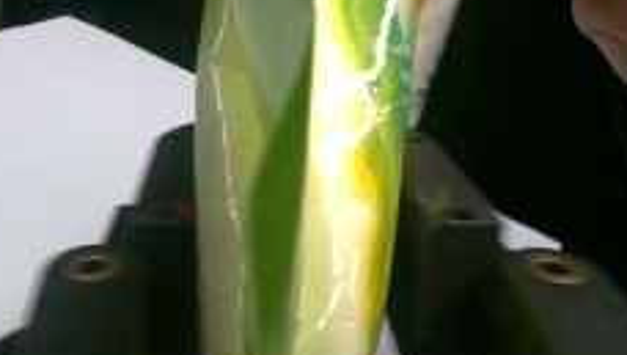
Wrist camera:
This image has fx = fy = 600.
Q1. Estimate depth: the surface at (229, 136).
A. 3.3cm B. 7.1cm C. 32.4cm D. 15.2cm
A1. B.

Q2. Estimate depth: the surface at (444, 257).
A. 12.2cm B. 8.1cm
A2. B.

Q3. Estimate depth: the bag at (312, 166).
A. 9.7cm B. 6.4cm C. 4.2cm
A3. B.

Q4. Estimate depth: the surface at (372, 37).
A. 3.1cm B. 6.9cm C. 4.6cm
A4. B.

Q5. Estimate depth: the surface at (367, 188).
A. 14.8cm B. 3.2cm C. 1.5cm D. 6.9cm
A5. D.

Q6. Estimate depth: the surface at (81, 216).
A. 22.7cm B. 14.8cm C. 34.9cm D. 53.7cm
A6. C.

